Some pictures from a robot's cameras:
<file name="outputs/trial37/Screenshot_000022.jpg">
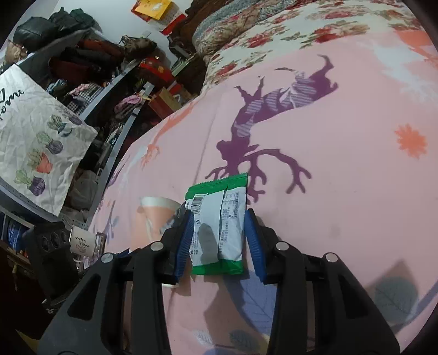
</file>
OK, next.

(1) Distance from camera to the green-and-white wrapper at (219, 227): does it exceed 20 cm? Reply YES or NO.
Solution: NO
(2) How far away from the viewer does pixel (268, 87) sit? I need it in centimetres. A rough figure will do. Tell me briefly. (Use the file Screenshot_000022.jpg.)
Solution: I'd estimate 21 cm.
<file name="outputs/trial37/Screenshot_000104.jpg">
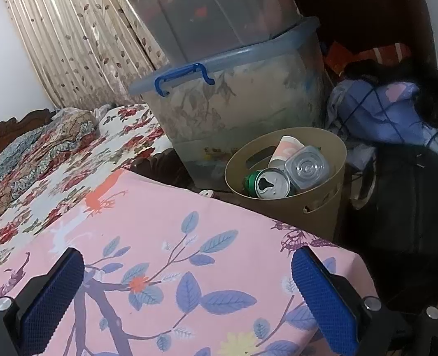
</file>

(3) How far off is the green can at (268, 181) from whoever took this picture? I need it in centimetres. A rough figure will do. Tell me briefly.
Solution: Its depth is about 38 cm.
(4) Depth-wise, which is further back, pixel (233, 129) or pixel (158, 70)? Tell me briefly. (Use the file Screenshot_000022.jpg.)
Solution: Farther: pixel (158, 70)
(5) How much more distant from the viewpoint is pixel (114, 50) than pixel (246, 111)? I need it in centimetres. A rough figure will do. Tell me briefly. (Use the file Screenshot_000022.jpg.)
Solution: Pixel (114, 50) sits 95 cm further back.
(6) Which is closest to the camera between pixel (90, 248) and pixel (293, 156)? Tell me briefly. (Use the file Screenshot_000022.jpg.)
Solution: The closer one is pixel (293, 156).
